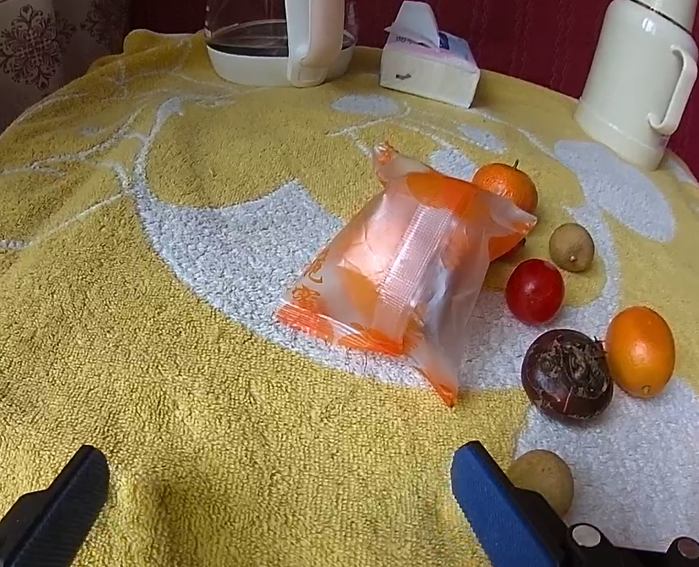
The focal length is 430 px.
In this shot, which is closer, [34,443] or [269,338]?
[34,443]

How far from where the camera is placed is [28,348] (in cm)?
13.6

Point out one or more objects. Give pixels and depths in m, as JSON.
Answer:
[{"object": "small brown fruit", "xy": [546, 478], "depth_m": 0.116}, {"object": "worktop", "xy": [21, 354], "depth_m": 0.133}, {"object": "orange-printed plastic bag", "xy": [394, 278], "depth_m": 0.143}, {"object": "dark wrinkled fruit", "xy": [567, 375], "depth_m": 0.145}]

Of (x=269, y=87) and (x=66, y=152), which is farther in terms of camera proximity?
(x=269, y=87)

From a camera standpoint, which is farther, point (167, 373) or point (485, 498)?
point (167, 373)

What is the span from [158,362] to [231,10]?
1.128 ft

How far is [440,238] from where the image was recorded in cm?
14.0

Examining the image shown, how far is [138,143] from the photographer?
9.87 inches

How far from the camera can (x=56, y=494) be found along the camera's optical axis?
2.70 inches

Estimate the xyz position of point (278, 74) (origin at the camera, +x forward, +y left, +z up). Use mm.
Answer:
(354, 57, 194)

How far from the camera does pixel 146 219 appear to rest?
20.2 centimetres

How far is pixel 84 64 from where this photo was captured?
0.62 metres

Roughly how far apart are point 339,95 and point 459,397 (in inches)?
11.50

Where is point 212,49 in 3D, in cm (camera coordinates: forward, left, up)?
(35.6, 12.2, 23.3)

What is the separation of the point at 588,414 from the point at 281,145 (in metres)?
0.23

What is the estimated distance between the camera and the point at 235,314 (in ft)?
0.55

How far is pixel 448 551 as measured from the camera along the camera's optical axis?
111mm

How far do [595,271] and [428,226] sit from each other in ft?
0.50
